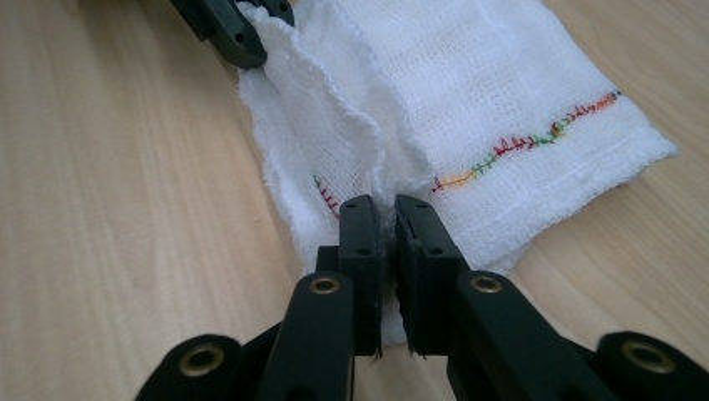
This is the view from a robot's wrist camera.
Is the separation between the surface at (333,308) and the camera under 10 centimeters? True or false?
true
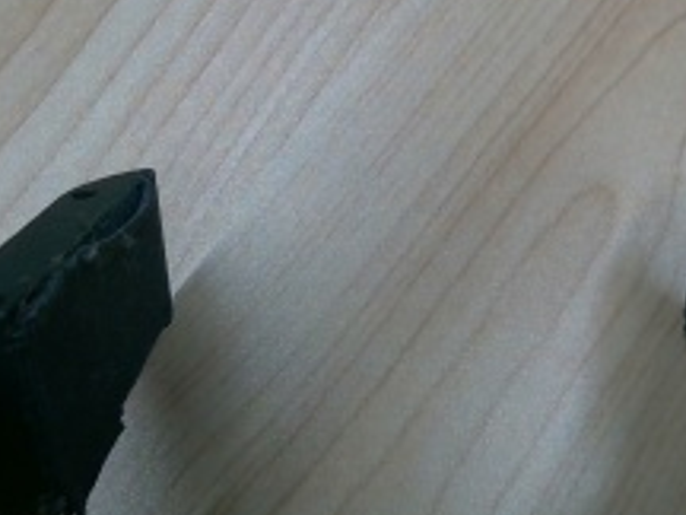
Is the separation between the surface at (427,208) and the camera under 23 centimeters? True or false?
true
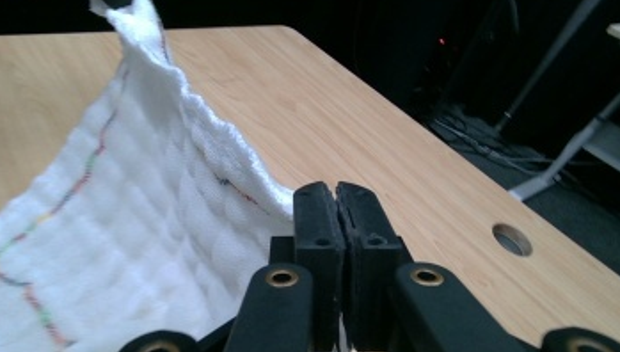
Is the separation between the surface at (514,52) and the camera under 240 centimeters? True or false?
true
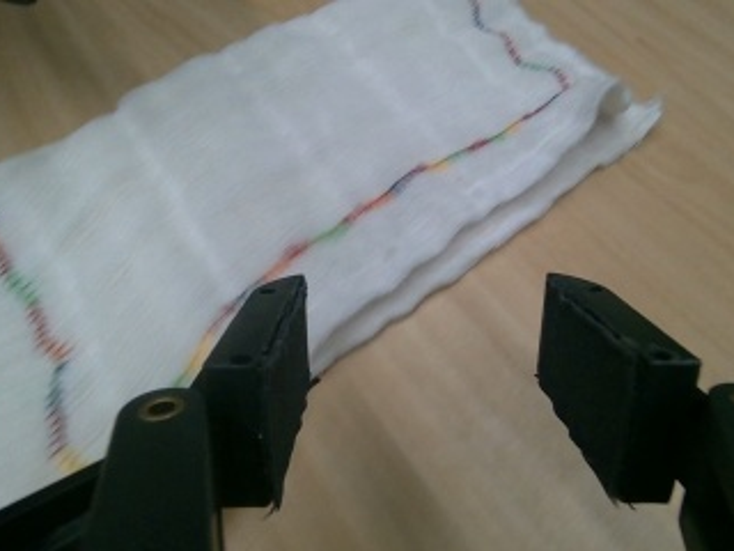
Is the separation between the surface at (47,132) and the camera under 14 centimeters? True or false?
false
